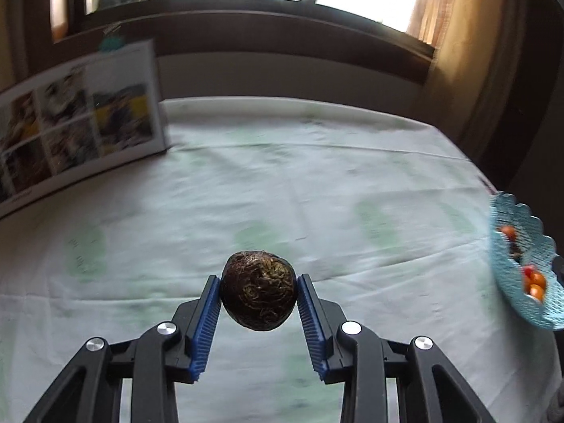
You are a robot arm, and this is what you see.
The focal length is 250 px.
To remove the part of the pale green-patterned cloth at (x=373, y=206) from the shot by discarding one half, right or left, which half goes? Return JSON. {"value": "right"}
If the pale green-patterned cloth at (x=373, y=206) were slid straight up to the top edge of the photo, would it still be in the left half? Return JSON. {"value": "no"}
